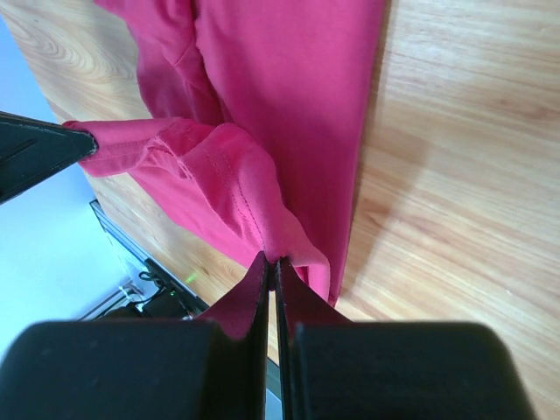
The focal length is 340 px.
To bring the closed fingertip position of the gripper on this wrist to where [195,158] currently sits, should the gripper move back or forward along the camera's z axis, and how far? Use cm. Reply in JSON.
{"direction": "forward", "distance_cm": 2.2}

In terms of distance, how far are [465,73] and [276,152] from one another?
109mm

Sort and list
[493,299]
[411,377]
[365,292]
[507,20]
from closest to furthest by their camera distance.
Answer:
[411,377] < [507,20] < [493,299] < [365,292]

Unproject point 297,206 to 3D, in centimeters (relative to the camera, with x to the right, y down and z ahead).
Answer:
(1.3, -0.2, 21.8)

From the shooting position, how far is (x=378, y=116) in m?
0.158

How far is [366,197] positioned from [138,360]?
174 mm

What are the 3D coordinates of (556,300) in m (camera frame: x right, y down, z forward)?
(0.125, 0.041, 0.149)

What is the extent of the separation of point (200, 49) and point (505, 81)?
0.152 m

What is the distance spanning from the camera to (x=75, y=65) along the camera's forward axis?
1.202ft

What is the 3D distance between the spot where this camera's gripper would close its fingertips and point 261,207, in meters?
0.022

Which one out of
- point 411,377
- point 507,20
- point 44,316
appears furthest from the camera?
point 44,316

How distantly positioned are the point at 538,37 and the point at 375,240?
0.413ft

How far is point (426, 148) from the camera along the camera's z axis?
15.1 cm

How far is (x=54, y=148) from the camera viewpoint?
0.743 ft

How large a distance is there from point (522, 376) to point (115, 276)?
900mm

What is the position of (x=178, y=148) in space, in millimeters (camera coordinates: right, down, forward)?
(-54, -34, 188)

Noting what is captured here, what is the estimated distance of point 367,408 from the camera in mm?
29

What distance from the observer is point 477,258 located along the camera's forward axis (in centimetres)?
16.5

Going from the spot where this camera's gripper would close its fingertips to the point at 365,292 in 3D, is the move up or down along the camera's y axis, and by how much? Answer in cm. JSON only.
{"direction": "down", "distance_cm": 4.0}

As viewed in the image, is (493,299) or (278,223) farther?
(493,299)

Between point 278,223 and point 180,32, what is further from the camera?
point 180,32

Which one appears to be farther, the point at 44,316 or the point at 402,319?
the point at 44,316

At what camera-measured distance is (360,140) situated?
172 mm

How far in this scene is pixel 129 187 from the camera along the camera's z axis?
19.12 inches

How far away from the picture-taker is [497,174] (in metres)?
0.136

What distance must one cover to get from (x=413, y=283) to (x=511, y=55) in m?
0.134

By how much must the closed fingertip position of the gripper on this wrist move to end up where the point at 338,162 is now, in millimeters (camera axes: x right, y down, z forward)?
(34, -45, 29)
